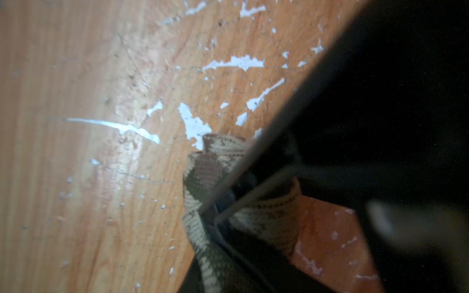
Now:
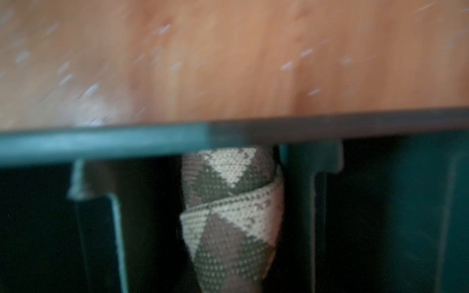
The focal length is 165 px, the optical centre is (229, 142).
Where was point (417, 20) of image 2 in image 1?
out of view
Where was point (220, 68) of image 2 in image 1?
out of view
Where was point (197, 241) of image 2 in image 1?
moved
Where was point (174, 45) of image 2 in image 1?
out of view
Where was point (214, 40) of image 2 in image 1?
out of view
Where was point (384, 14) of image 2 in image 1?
out of view
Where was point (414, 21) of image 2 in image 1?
out of view
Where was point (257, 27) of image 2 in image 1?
out of view
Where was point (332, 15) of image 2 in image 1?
out of view
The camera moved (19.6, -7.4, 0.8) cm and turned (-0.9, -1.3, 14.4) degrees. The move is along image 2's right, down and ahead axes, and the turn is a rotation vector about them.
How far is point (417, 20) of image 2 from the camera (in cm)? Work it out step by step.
In image 1: out of view, so can't triangulate
Estimated depth ≈ 13.0 cm
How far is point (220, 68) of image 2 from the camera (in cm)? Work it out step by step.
In image 1: out of view, so can't triangulate
Estimated depth ≈ 11.2 cm
